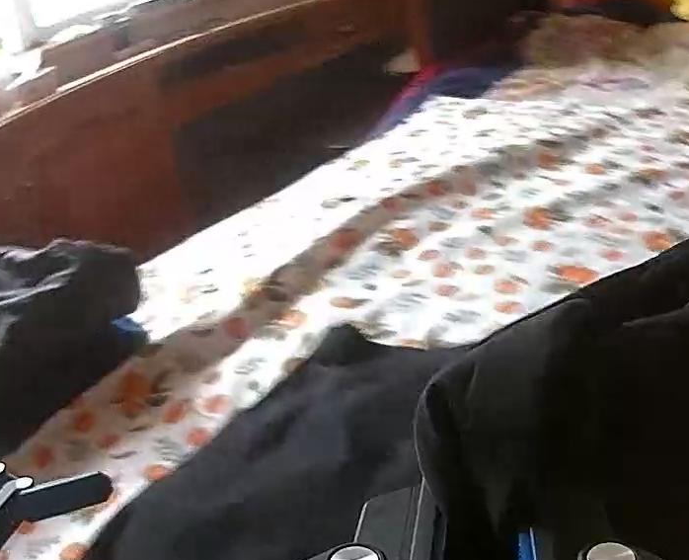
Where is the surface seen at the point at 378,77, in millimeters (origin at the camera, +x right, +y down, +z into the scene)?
(87, -615, 1783)

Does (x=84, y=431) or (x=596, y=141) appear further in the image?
(x=596, y=141)

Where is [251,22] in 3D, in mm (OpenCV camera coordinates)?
(-272, -671, 1498)

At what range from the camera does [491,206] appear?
699 millimetres

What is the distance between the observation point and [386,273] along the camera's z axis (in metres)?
0.624

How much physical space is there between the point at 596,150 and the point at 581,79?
491 millimetres

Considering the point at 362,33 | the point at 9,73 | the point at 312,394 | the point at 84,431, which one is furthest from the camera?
the point at 362,33

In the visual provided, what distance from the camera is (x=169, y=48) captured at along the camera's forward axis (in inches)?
52.68

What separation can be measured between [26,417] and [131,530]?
9.90 inches

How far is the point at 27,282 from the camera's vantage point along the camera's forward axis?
57.1 cm

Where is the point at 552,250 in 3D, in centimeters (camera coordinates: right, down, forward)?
(20.7, -3.0, 58.3)

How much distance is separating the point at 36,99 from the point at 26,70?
10.6cm

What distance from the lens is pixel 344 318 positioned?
0.567 m

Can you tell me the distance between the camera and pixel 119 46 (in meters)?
1.594

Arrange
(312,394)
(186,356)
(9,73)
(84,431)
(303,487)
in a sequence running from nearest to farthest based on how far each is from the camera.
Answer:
1. (303,487)
2. (312,394)
3. (84,431)
4. (186,356)
5. (9,73)

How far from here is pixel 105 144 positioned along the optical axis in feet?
4.077

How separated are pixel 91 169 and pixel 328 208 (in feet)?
2.213

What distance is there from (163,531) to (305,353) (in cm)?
23.5

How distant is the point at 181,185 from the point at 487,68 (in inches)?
29.83

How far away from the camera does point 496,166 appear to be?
77.0cm

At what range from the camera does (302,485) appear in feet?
1.138

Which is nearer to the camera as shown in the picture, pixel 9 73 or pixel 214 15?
pixel 9 73

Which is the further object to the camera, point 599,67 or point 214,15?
point 214,15
